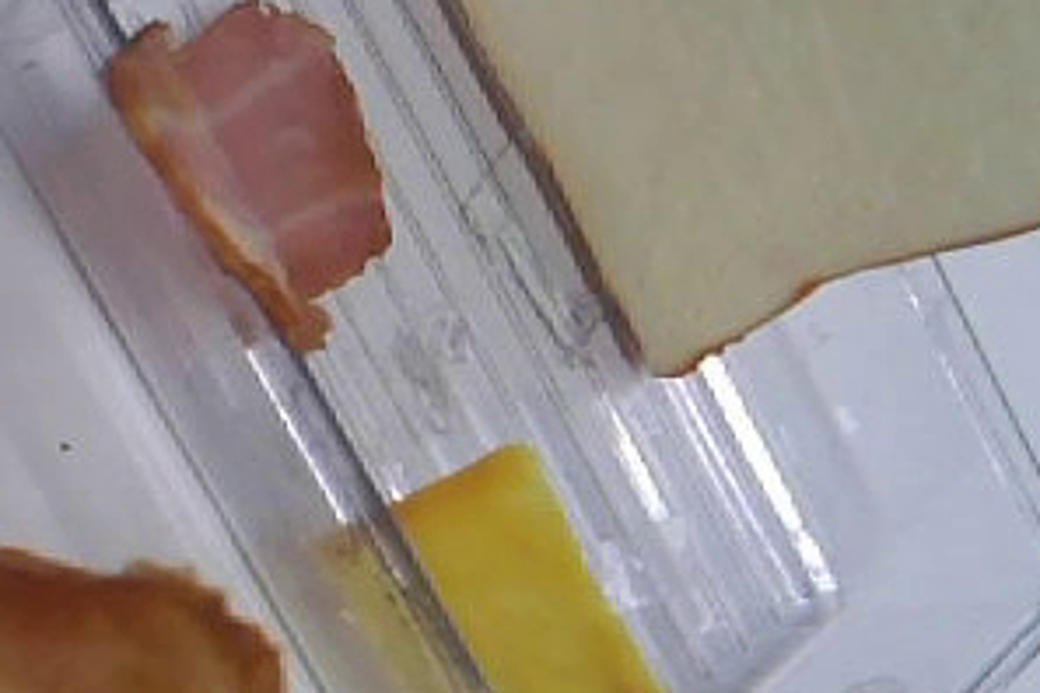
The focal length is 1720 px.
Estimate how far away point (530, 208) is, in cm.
32.6
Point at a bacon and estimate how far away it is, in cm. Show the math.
Location: (246, 120)
Endpoints: (199, 35), (355, 276)
Size in the image = √((355 - 199)² + (276 - 35)²) = 287 px
True size ≈ 4.7 cm
Depth = focal length · true size / size in the image = 1720 · 4.7 / 287 = 28.2 cm
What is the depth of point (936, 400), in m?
0.336
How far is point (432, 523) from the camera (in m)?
0.242
